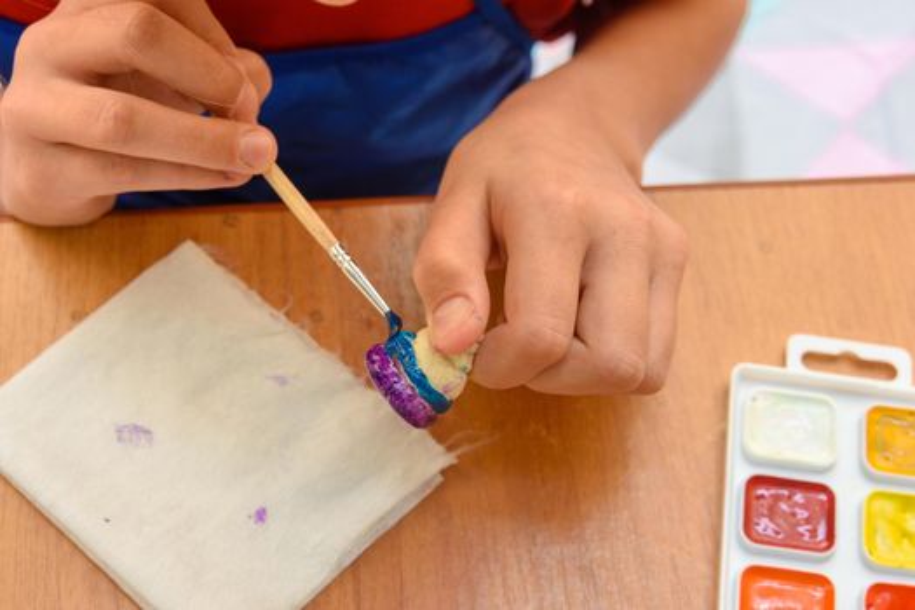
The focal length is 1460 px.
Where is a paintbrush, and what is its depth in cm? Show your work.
Pixel: (326, 239)
Edges: (269, 168), (398, 328)
Span in pixels = sqrt((398 - 269)**2 + (328 - 168)**2) = 206 px
True span ~ 4.9 cm
Distance from the camera = focal length * true span / span in pixels = 1460 * 4.9 / 206 = 34.7 cm
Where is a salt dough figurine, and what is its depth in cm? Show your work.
Pixel: (417, 375)
Edges: (366, 352), (459, 394)
Span in pixels = sqrt((459 - 366)**2 + (394 - 352)**2) = 102 px
True span ~ 2.4 cm
Distance from the camera = focal length * true span / span in pixels = 1460 * 2.4 / 102 = 34.4 cm
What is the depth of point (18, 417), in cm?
35.2
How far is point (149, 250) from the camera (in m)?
0.38
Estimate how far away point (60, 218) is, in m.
0.37
